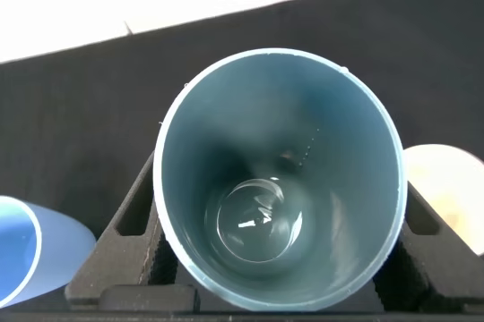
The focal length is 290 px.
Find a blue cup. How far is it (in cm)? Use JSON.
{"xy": [25, 246], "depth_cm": 27.4}
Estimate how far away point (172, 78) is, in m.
0.353
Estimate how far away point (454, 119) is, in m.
0.313
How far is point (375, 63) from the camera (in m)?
0.340
